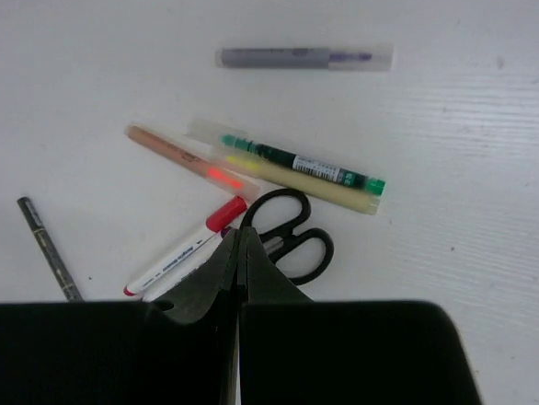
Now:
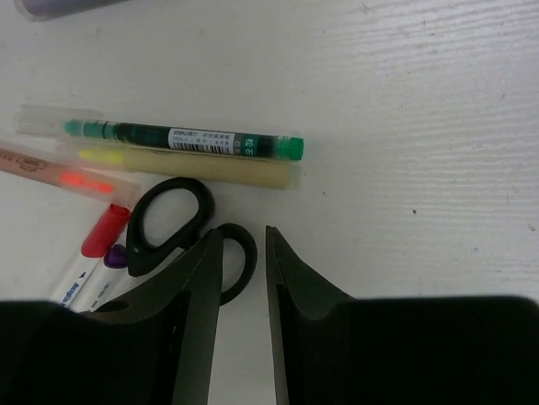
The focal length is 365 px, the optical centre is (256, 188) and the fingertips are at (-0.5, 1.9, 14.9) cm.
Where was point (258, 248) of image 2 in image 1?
[334, 249]
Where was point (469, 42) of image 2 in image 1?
[510, 145]
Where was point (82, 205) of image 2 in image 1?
[213, 193]
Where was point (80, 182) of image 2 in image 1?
[220, 177]
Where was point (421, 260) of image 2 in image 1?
[450, 285]
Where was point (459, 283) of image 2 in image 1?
[474, 308]
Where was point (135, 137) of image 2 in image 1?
[270, 155]
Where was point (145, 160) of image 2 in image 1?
[271, 172]
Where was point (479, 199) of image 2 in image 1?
[500, 250]
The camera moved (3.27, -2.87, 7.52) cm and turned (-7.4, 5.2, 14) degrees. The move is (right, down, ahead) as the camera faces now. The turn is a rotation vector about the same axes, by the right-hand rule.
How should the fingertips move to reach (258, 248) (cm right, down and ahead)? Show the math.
In image 1: (334, 249)
Lens distortion: small
With the camera's turn undone = (334, 249) rotated by (7.4, -5.2, -14) degrees = (306, 185)
Shift in y = 185 − 248 = -63 px
Pixels from centre = 185 − 188 = -3 px
Depth = (focal length × move down − pixels from centre × move ahead) ÷ shift = (365 × (-2.87) − (-3) × 7.52) ÷ (-63) = (-1047.55 − (-22.56)) ÷ (-63) = -1024.99 ÷ (-63) = 16.3 cm
Right of the camera = (x − centre x) × depth ÷ focal length = (258 − 256) × 16.3 ÷ 365 = 0.1 cm
Down from the camera = (y − centre y) × depth ÷ focal length = (248 − 188) × 16.3 ÷ 365 = 2.7 cm
Offset = (right, down, depth) − fingertips = (0.1, 2.7, 16.3) − (-0.5, 1.9, 14.9) = (0.6, 0.8, 1.4) cm
Between the fingers? maybe
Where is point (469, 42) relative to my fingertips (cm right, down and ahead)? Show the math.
In image 1: (510, 145)
Lens distortion: small
With the camera's turn undone = (510, 145) rotated by (7.4, -5.2, -14) degrees = (449, 45)
Shift in x = 449 − 469 = -20 px
Pixels from centre = 449 − 256 = 193 px
Depth = (focal length × move right − pixels from centre × move ahead) ÷ shift = (365 × 3.27 − 193 × 7.52) ÷ (-20) = (1193.55 − 1451.36) ÷ (-20) = -257.81 ÷ (-20) = 12.9 cm
Right of the camera ≈ 7.6 cm
Down from the camera ≈ -5.3 cm
Offset = (right, down, depth) − fingertips = (7.6, -5.3, 12.9) − (-0.5, 1.9, 14.9) = (8.1, -7.2, -2.0) cm
Between the fingers? no
